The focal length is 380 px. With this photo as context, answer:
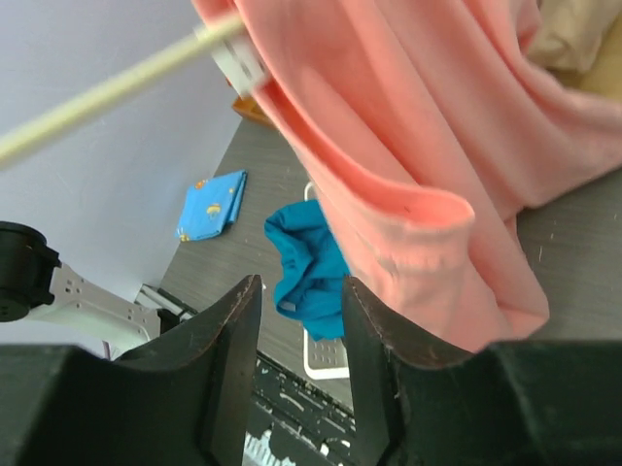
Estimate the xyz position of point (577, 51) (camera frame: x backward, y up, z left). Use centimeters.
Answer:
(-40.0, 19.6, -28.8)

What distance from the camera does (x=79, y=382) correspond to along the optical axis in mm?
36

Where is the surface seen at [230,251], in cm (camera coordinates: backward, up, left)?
(-78.4, -3.0, 15.4)

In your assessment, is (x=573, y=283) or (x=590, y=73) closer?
(x=573, y=283)

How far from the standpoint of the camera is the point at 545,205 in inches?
18.22

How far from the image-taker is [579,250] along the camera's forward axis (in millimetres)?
424

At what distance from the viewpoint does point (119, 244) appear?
865 mm

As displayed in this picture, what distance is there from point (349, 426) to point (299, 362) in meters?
0.122

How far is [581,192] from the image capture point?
17.51 inches

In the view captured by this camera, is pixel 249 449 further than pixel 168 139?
No

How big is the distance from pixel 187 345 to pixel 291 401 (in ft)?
1.742

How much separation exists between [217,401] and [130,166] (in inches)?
34.60

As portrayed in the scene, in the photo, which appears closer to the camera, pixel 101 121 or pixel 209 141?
pixel 101 121

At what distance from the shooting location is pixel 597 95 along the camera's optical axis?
0.466 m

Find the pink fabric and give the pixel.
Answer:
(437, 126)

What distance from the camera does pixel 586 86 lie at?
474 mm

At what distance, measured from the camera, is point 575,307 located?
1.331ft

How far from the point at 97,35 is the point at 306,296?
0.690m
